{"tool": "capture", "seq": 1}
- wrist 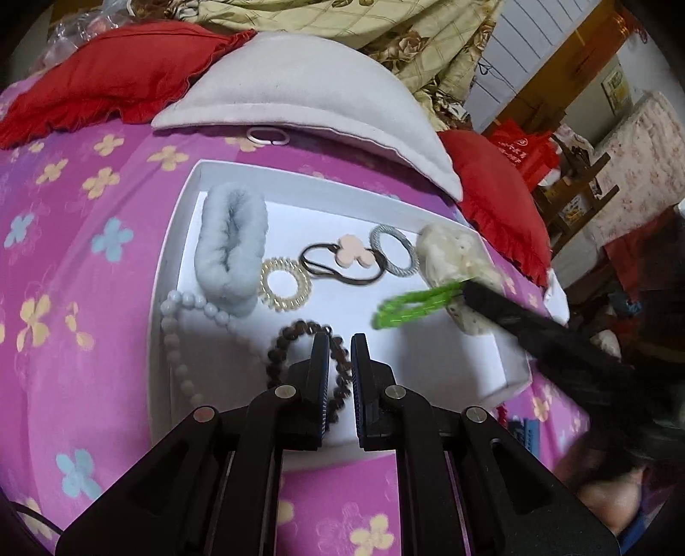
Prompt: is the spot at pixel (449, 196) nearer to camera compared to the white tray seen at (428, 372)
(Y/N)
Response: N

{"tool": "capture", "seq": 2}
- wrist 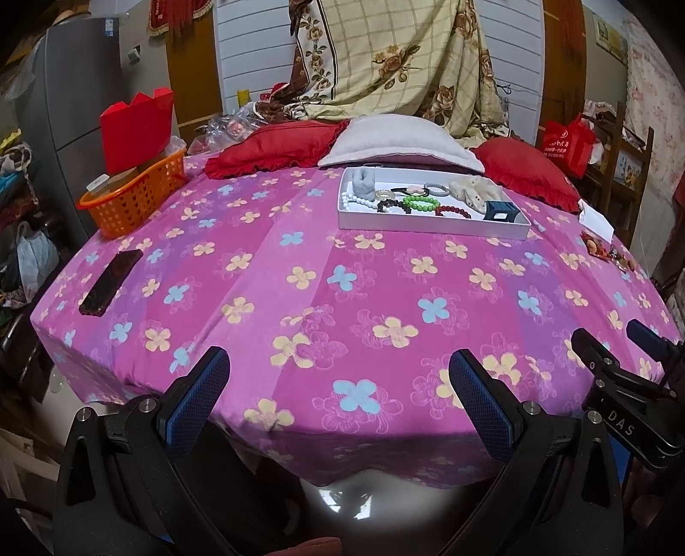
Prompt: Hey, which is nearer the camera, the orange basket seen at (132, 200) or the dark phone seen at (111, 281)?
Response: dark phone

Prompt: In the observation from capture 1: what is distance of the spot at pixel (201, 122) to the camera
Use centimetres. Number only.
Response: 21.1

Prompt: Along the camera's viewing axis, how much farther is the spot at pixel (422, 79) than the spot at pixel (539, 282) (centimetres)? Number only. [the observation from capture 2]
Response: 49.6

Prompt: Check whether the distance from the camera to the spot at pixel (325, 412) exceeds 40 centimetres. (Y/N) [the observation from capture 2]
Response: N

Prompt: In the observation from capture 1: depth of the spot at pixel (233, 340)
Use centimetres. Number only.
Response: 15.4

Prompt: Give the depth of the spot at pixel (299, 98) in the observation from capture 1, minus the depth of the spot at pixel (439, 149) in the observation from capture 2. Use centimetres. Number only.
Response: -33.7

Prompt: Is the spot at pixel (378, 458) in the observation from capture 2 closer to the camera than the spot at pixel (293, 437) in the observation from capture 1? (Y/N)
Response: N

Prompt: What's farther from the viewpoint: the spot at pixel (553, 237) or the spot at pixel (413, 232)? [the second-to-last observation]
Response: spot at pixel (553, 237)

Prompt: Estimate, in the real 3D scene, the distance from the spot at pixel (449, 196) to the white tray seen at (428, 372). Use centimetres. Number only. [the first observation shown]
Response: 30.1

